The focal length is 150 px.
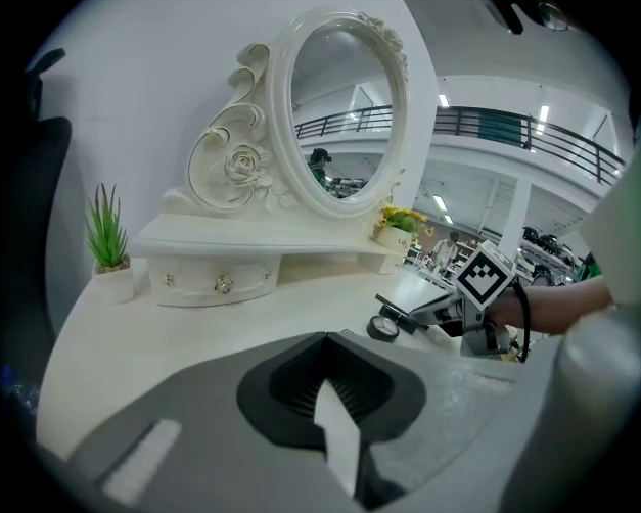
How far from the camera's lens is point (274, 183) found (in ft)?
0.92

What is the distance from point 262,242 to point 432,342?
0.33m

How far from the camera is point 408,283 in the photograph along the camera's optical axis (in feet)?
1.69

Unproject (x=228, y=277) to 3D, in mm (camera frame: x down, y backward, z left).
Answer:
(25, -169, 110)

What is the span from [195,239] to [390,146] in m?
0.67

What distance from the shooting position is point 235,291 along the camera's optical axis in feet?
0.61

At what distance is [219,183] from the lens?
21.2cm

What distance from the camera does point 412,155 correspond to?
560 millimetres

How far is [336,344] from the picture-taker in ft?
0.29

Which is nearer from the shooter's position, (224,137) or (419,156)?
(224,137)

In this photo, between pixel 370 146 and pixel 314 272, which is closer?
pixel 314 272

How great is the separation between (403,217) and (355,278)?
28.4 cm

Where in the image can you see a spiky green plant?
(105, 227)

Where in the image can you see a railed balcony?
[485, 125]

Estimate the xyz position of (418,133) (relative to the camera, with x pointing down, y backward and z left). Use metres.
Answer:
(-0.580, -0.535, -0.458)

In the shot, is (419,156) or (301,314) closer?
(301,314)

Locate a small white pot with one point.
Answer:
(109, 285)

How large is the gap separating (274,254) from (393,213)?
0.46 m

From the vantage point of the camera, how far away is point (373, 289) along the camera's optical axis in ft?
1.25

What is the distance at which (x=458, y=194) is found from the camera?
9.515 feet
